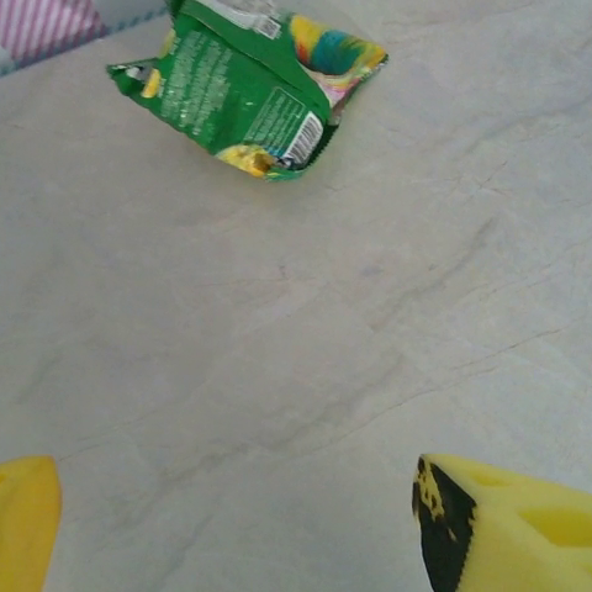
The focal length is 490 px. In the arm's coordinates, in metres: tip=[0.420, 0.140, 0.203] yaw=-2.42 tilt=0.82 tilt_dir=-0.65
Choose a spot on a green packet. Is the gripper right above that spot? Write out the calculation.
Green packet: at (250, 77)
Going straight down, the gripper lands at: (307, 471)
Offset right in the picture ≈ -0.014 m
Offset up in the picture ≈ 0.212 m
Picture right, in the arm's axes = (cos(yaw), sin(yaw)) = (cos(-2.42), sin(-2.42)) = (-0.751, -0.661)
Picture up, in the arm's axes = (-sin(yaw), cos(yaw)) = (0.661, -0.751)
Move = offset right × picture right + offset up × picture up = -0.014 × (-0.751, -0.661) + 0.212 × (0.661, -0.751) = (0.151, -0.150) m
Target = tip + move = (0.420, 0.140) + (0.151, -0.150) = (0.571, -0.010) m
Length of the move = √(0.151² + (-0.150)²) = 0.213 m
Lined up (within 0.02 m)? 0.213 ≥ 0.02, so no
